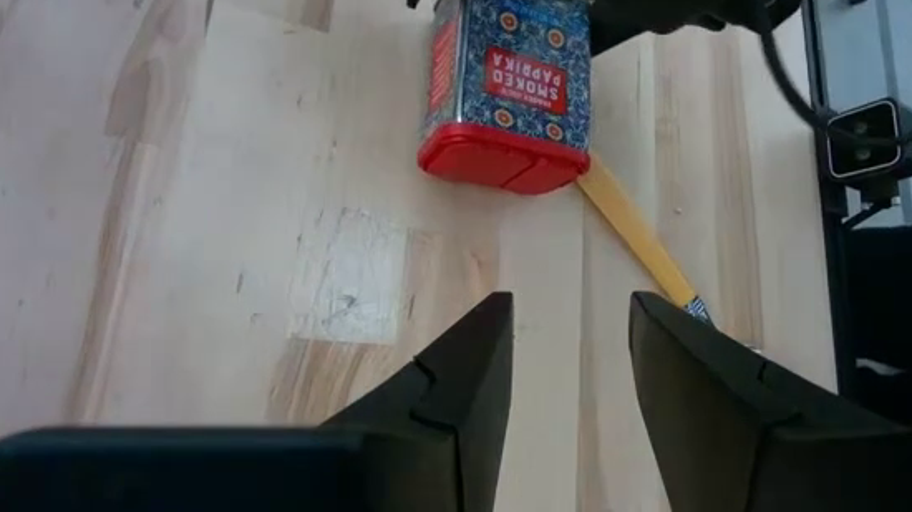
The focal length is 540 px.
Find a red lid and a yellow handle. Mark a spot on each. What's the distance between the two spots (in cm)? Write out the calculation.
Red lid: pixel (501, 164), depth ≈ 21.9 cm
Yellow handle: pixel (635, 239), depth ≈ 27.4 cm
Gap in the image plane ≈ 7.3 cm
Depth gap = 27.4 - 21.9 = 5.5 cm
Total distance = √(gap in the image plane² + depth gap²) = √(7.3² + 5.5²) = 9.1 cm
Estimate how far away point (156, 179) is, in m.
0.190
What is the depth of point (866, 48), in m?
2.030
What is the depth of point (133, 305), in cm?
17.9
